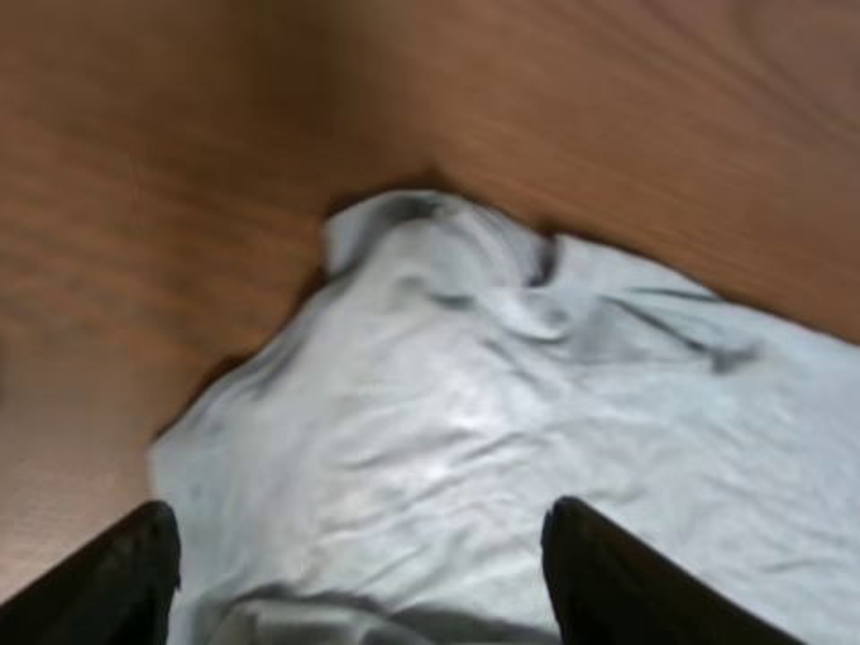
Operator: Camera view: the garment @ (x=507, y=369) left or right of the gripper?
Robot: Right
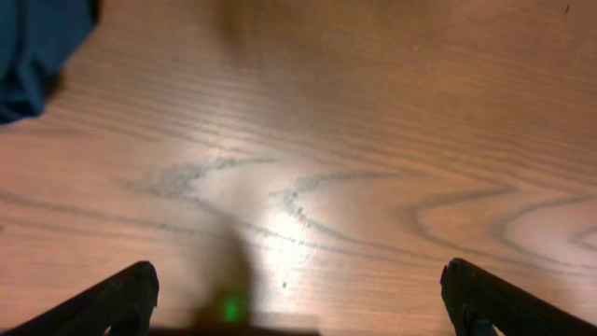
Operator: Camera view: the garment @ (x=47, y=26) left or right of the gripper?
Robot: Left
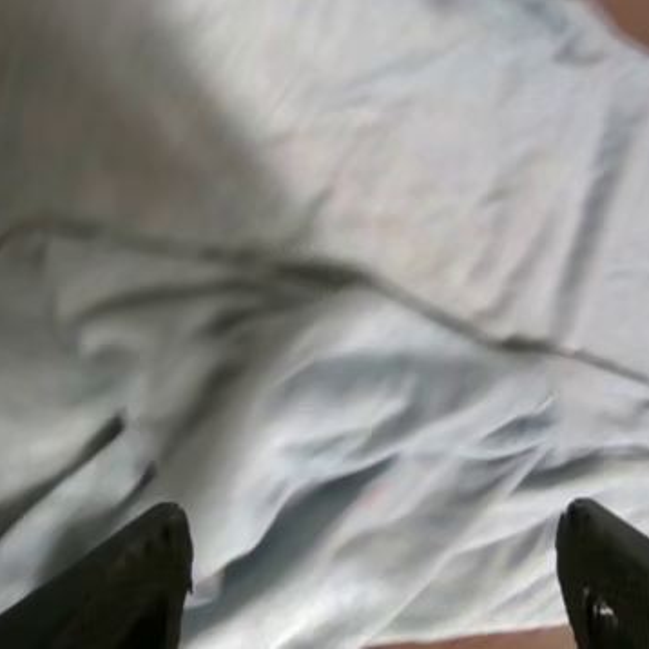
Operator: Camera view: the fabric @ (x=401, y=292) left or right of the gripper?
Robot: Right
